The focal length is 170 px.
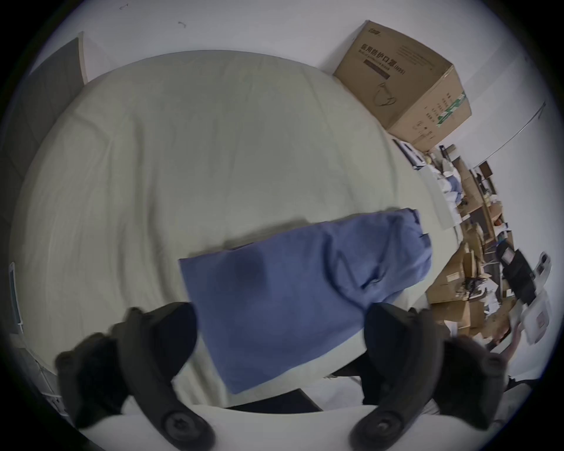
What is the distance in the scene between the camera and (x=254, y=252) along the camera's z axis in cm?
18.8

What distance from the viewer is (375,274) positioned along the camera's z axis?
23.9 cm

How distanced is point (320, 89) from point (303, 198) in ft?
1.83

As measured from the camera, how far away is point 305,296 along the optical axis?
0.643 ft

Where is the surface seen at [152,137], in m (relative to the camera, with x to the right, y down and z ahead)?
(-0.229, -0.156, 0.208)

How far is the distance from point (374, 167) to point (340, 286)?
334 mm

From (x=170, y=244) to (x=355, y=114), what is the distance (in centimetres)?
69.7

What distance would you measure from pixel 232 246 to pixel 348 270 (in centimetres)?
16.3

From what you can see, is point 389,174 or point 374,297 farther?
point 389,174

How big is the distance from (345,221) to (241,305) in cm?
20.0

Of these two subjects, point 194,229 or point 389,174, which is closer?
point 194,229

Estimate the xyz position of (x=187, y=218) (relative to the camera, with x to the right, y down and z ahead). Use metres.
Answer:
(-0.120, -0.010, 0.189)

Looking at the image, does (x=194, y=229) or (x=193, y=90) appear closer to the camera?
(x=194, y=229)

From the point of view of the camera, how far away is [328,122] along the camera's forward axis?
1.270 feet

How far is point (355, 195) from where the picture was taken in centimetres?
30.6

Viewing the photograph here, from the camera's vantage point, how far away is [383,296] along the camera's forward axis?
232 mm

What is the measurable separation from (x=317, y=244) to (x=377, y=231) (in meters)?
0.13

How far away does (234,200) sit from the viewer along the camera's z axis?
8.61 inches

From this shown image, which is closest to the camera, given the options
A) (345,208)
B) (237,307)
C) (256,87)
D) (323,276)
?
(237,307)

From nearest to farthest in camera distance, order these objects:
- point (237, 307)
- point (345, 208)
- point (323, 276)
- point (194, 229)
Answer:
1. point (237, 307)
2. point (194, 229)
3. point (323, 276)
4. point (345, 208)

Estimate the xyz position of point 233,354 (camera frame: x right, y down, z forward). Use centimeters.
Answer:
(-5.5, 14.3, 14.6)

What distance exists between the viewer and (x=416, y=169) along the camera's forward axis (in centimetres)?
53.8

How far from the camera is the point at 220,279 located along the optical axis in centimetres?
16.9
